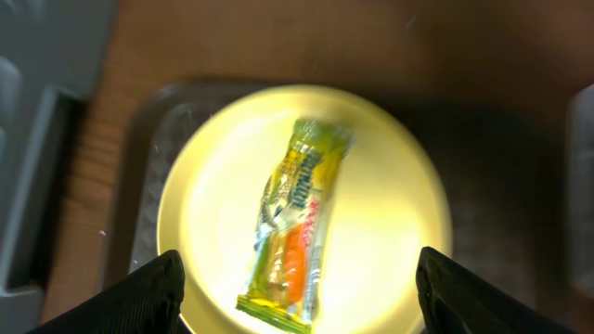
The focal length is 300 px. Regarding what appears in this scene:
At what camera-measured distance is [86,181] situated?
23.9cm

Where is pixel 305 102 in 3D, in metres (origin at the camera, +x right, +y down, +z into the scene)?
(0.008, -0.043, 0.206)

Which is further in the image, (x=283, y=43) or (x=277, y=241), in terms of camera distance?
(x=283, y=43)

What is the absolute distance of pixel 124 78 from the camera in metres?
0.249

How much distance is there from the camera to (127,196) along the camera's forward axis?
0.232 m

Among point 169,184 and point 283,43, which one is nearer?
point 169,184

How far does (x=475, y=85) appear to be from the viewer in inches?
8.35

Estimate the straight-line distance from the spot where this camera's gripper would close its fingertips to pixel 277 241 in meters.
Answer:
0.110

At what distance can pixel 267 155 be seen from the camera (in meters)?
0.221

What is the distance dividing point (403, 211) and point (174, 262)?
152mm

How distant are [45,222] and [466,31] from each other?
35.5 centimetres

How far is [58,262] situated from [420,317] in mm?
264

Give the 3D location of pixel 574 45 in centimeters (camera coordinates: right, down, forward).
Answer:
(19.4, -8.3, 20.7)

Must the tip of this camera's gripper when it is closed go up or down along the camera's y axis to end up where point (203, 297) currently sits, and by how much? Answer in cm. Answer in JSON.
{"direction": "down", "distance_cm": 5.7}

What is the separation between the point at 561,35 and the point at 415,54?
0.099 metres

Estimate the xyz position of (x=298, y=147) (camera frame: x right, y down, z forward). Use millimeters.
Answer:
(3, -12, 210)

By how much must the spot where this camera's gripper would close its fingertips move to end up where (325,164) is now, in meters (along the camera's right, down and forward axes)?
(0.021, -0.035, 0.112)

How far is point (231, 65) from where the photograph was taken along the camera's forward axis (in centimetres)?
23.8

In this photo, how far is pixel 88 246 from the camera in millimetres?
231

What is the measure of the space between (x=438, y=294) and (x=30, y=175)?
0.260 metres

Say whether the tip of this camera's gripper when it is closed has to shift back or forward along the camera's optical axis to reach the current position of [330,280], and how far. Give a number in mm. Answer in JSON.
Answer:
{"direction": "forward", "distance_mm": 109}

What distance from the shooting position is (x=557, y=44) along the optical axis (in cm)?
20.9

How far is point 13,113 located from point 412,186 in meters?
0.264

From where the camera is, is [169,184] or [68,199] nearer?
[169,184]

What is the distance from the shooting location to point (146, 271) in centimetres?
7.7
